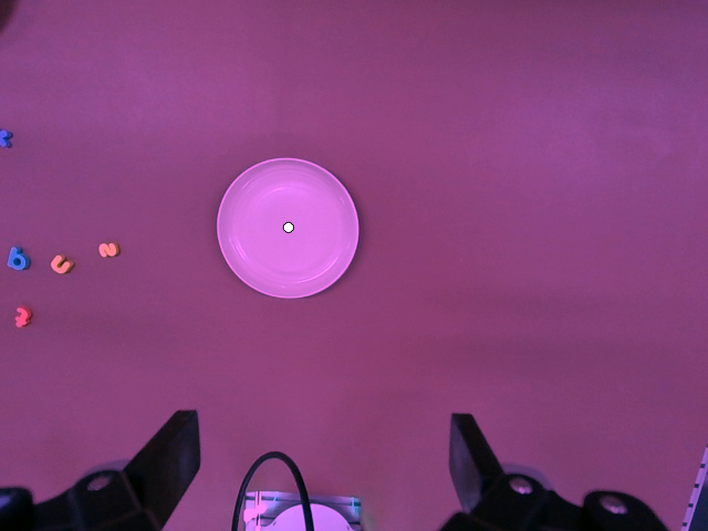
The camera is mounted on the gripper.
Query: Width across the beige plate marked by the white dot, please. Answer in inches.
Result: 8
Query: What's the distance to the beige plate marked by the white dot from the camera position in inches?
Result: 25
